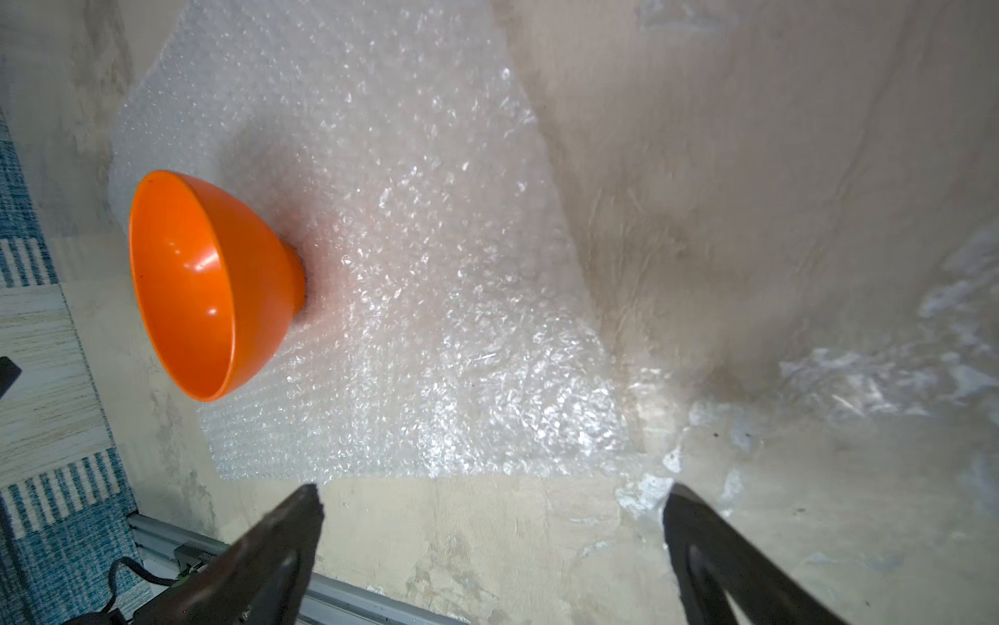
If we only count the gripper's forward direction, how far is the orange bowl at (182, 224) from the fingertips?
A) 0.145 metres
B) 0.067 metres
A
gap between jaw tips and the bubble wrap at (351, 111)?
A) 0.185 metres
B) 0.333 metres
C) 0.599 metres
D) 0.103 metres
A
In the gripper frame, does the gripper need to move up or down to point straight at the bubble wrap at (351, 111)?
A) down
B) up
B
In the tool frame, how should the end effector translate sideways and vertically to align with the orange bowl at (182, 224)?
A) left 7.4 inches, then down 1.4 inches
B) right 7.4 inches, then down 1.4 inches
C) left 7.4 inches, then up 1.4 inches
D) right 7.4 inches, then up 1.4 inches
C
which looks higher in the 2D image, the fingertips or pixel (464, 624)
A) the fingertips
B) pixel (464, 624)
A
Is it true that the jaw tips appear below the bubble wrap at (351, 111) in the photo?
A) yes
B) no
A
